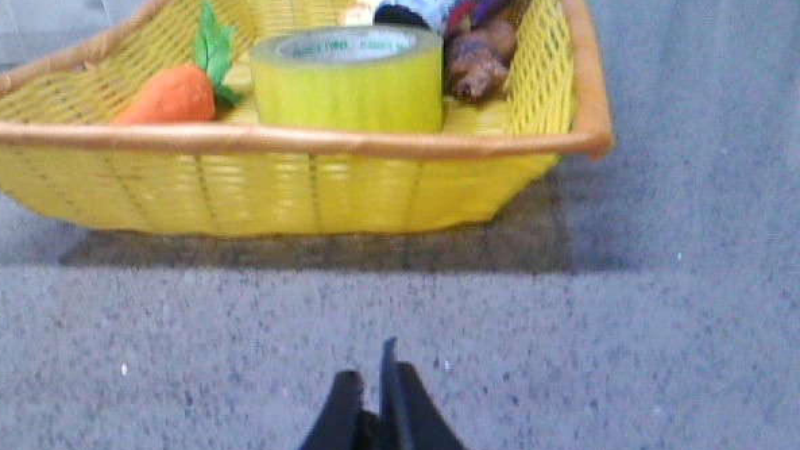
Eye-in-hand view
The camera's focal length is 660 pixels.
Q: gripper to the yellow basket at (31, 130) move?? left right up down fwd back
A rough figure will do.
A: Left: 5 inches, up: 1 inch and forward: 6 inches.
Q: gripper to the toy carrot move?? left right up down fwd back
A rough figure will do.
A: Left: 4 inches, up: 0 inches and forward: 12 inches.
